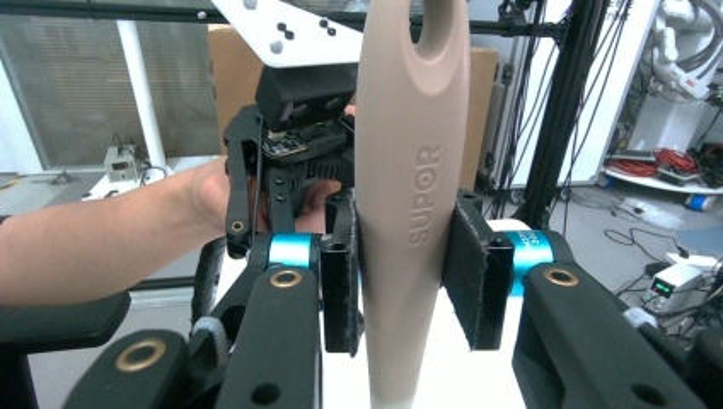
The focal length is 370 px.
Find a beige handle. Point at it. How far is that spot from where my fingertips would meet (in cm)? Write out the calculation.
Where the fingertips would meet: pixel (390, 225), depth ≈ 11.2 cm
Beige handle: pixel (413, 89), depth ≈ 7.1 cm
Ahead = object depth - fingertip depth = 7.1 - 11.2 = -4.1 cm
Right of the fingertips ≈ 0.1 cm
Down from the fingertips ≈ -2.8 cm
Distance = sqrt(ahead^2 + right^2 + down^2) = sqrt((-4.1)^2 + 0.1^2 + (-2.8)^2) = 5.0 cm
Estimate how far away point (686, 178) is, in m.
2.297
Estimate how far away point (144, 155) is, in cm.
281.8
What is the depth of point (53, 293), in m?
0.366
